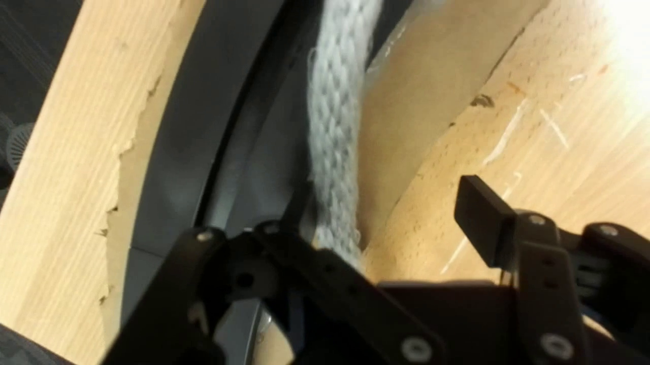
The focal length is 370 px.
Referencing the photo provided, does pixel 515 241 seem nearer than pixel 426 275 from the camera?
Yes

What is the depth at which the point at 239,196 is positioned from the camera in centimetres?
15.7

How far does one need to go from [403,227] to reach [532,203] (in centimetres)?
7.8

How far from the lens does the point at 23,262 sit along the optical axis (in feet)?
0.88

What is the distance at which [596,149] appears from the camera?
21.4 cm

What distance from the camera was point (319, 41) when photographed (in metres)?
0.14

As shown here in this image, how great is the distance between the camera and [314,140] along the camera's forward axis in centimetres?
14.4

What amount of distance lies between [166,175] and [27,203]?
168 mm

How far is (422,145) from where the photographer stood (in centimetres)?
16.5

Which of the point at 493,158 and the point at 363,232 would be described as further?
the point at 493,158

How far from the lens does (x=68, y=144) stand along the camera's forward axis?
0.24 m

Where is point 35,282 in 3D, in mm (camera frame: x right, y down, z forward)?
(-214, 72, 274)

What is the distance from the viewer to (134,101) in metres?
0.23

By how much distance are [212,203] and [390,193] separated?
0.08 metres

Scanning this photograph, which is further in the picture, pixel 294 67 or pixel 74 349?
pixel 74 349

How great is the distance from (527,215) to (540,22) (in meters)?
0.13

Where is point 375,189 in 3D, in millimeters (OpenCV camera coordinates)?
(22, 2, 172)

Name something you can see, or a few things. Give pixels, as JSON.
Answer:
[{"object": "rope", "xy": [335, 132]}]
